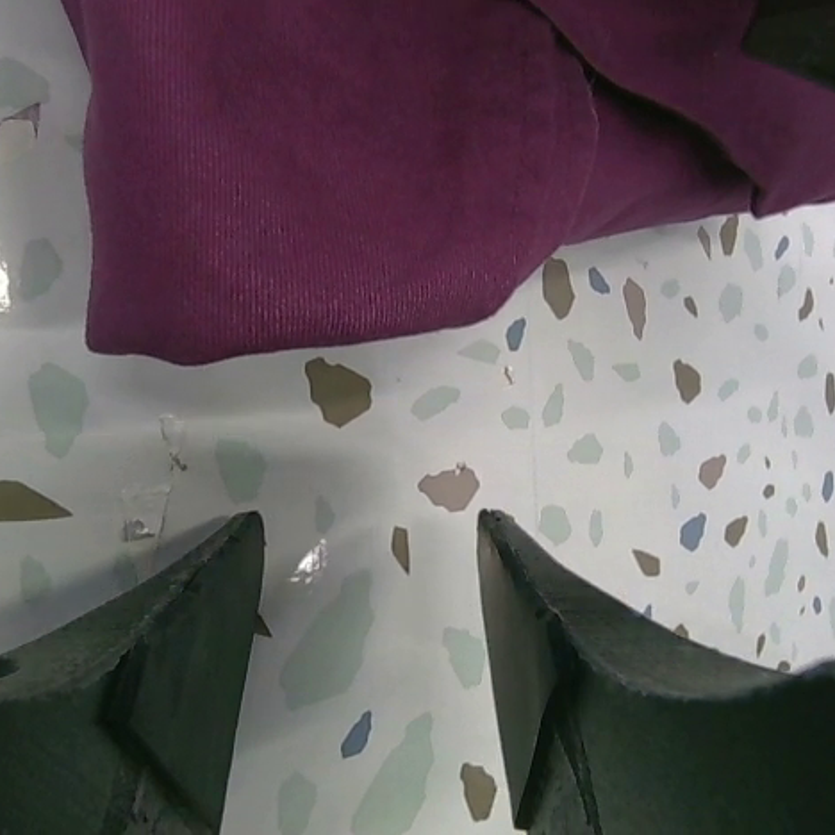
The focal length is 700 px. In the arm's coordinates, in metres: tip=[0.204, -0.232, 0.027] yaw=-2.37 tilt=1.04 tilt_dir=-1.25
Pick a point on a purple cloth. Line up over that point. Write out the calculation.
Purple cloth: at (332, 161)
Spot straight below the gripper: (322, 519)
Gap right in the picture ≈ -0.032 m
Gap up in the picture ≈ 0.059 m
Picture right, in the arm's axes = (cos(yaw), sin(yaw)) = (cos(-2.37), sin(-2.37)) = (-0.717, -0.697)
Picture up, in the arm's axes = (-sin(yaw), cos(yaw)) = (0.697, -0.717)
Move = gap right × picture right + gap up × picture up = -0.032 × (-0.717, -0.697) + 0.059 × (0.697, -0.717) = (0.064, -0.020) m
New position = tip + move = (0.204, -0.232) + (0.064, -0.020) = (0.268, -0.252) m
Distance to move = √(0.064² + (-0.020)²) = 0.067 m
Lined up to begin with (within 0.02 m)? 0.067 ≥ 0.02, so no
